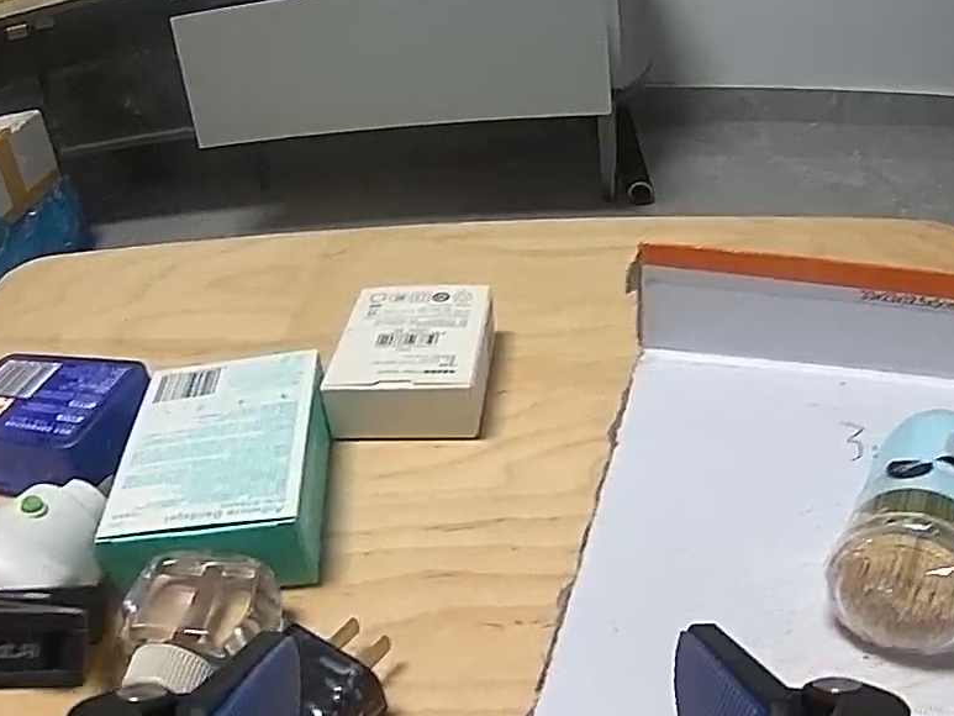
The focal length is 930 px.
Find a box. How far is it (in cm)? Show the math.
Pixel: (412, 359)
Edges: (330, 362), (489, 362)
Size in pixels = 489 - 330 = 159 px
Real size ≈ 6.3 cm
Distance = focal length × real size / size in pixels = 930 × 6.3 / 159 = 36.8 cm
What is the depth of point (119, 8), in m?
1.29
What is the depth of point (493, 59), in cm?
118.1
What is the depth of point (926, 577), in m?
0.23
